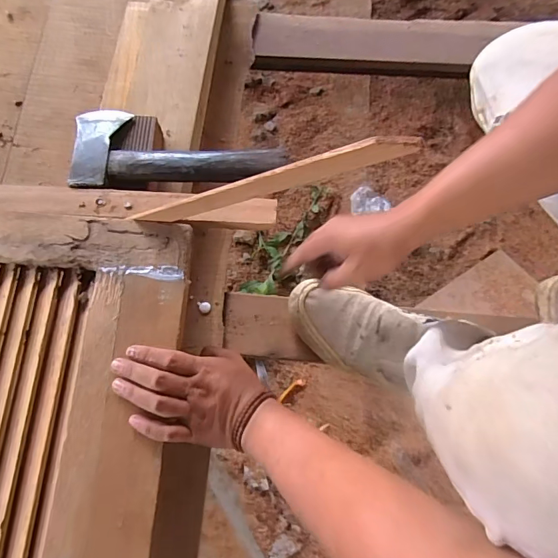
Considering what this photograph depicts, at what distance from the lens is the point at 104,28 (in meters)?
0.682

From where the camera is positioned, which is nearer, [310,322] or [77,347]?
[77,347]

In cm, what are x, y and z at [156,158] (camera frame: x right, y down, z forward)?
(-15.3, -14.9, 50.1)

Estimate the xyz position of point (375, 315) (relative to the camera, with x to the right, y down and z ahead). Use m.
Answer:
(0.120, 0.046, 0.585)

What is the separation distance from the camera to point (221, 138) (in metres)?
0.662

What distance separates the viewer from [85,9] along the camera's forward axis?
0.682 meters

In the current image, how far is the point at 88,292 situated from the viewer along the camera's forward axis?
45.3 centimetres

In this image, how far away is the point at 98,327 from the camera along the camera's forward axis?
43.5 cm

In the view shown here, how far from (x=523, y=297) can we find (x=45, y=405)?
4.935 ft

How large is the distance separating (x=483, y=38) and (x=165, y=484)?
840mm

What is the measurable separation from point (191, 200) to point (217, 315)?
237 millimetres

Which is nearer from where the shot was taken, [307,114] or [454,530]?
[454,530]

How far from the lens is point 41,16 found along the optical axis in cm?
67.7

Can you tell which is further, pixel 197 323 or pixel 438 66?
pixel 438 66

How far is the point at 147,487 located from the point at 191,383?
0.106m

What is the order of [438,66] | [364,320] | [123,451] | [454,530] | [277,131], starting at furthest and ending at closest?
[277,131] > [438,66] > [364,320] > [123,451] > [454,530]

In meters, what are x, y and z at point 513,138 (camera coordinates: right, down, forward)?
(0.203, -0.126, 0.401)

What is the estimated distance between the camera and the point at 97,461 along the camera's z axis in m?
0.413

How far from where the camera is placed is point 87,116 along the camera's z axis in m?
0.518

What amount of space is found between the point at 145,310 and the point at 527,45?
0.498m

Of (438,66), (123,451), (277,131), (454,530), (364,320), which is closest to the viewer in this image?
(454,530)

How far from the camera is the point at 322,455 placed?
1.144ft

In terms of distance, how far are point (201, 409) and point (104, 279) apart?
17.3 centimetres
